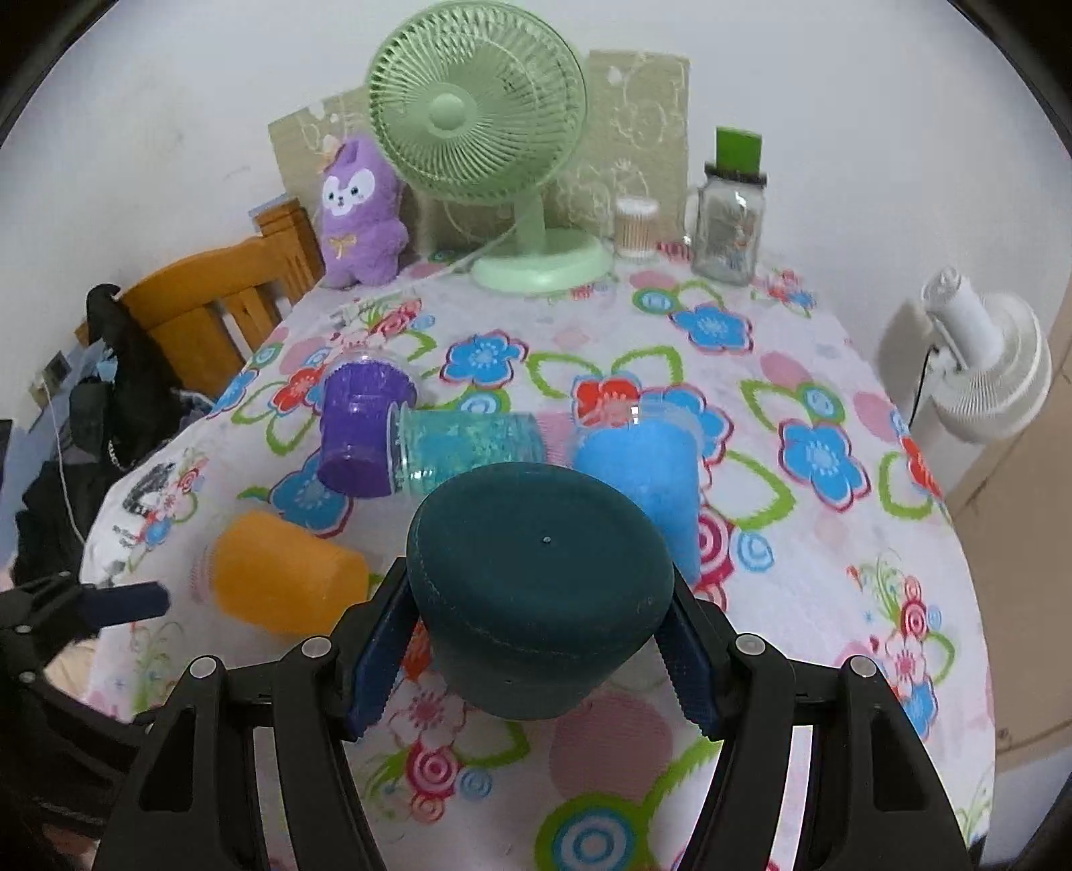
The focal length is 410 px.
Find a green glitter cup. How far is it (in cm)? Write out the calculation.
Pixel: (433, 445)
Edges: (391, 450), (545, 460)
Size in the image = √((545 - 391)² + (460 - 450)²) = 154 px
Real size ≈ 7.9 cm
Distance from the camera = focal length · real size / size in the image = 410 · 7.9 / 154 = 21.0 cm
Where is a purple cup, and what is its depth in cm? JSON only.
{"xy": [362, 391], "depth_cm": 24.2}
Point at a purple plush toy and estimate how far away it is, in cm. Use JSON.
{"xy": [362, 234], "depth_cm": 44.1}
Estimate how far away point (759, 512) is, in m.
0.23
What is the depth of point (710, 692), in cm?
6.4
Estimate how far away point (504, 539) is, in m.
0.09
